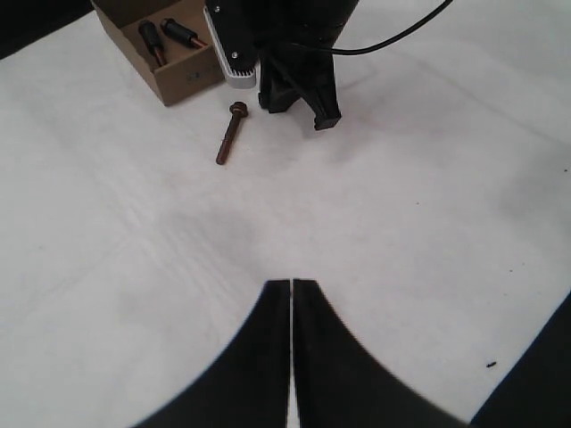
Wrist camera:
As the crow flies, the box located at (179, 85) to the spot at (200, 334) is 24.7 cm.
As the crow flies, the spot at (547, 172) to the spot at (239, 166) is 29.8 cm.
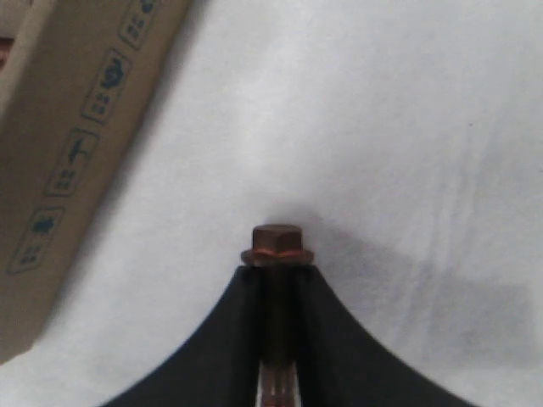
As the crow flies, the bolt located at (277, 246) to the spot at (501, 337) is 6.4 cm.
As the crow flies, the spot at (197, 25) to the spot at (272, 285) is 7.7 cm.
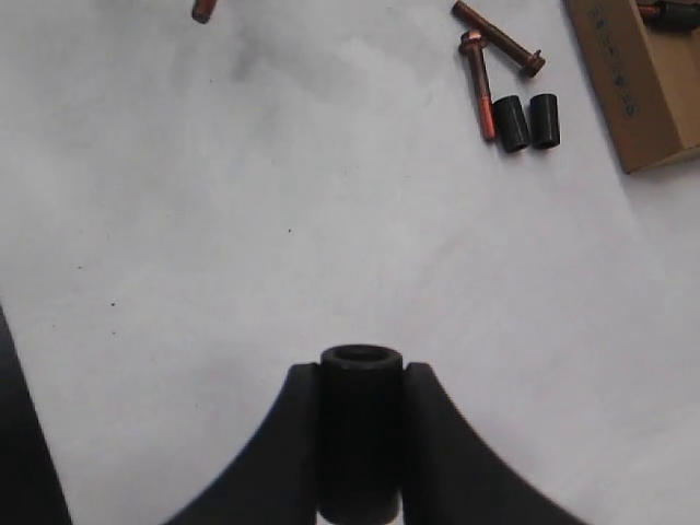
As the crow flies, the spot at (311, 334) to the black sleeve located at (361, 428) is 19.9 cm.
As the crow flies, the spot at (626, 385) to the spot at (543, 273) is 9.2 cm.
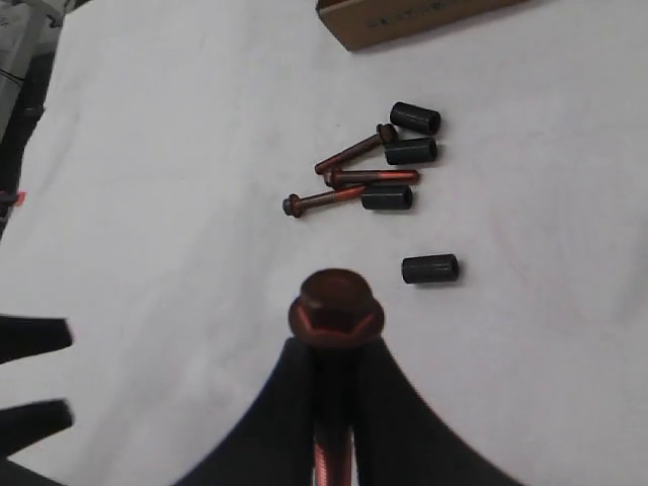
As the crow flies, the copper-coloured hex-flanged bolt located at (335, 307) to the lone black cylindrical sleeve located at (430, 268) is 23.6 cm.
As the crow flies, the spot at (610, 287) to the spot at (570, 439) is 8.6 cm.
